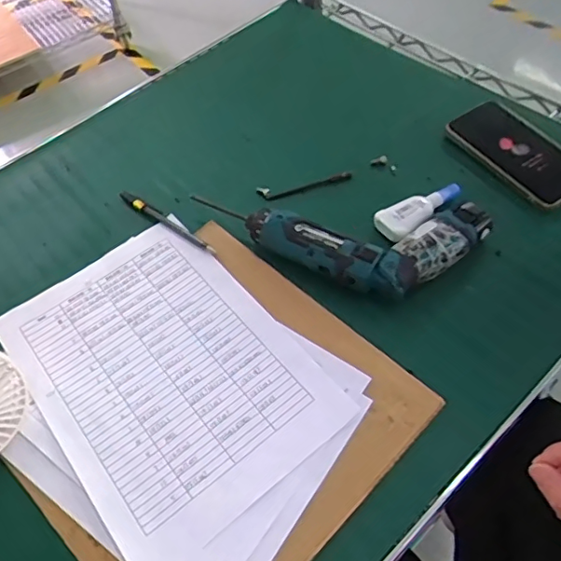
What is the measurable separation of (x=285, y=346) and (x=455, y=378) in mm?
151

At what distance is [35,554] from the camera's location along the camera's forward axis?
42.5 cm

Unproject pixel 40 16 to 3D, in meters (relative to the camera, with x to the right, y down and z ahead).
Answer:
(-0.849, -0.935, 1.946)

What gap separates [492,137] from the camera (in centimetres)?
60.5

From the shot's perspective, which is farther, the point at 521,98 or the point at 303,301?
the point at 521,98

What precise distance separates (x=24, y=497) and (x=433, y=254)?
1.343 feet

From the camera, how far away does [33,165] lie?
2.211ft

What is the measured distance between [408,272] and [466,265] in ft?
0.211

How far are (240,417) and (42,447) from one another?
0.170m

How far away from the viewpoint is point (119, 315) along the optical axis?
21.43 inches

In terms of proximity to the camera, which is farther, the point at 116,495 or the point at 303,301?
the point at 303,301

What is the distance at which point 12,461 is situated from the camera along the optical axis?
466 mm

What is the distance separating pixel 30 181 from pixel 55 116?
1.521 metres

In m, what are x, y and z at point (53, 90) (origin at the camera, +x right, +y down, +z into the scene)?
(-0.809, -0.676, 1.960)

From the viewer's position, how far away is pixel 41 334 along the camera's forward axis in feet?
1.751

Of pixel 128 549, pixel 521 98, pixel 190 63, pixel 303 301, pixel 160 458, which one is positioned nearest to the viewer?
pixel 128 549

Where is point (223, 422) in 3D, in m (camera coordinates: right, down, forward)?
(-0.049, 0.121, 0.469)

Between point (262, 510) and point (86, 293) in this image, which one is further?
point (86, 293)

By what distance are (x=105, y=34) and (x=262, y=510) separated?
1.932 m

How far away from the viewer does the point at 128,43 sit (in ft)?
6.340

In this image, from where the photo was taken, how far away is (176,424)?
47.3cm

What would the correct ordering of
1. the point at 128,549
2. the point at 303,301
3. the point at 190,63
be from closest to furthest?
the point at 128,549
the point at 303,301
the point at 190,63

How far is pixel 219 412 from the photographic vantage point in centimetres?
47.5
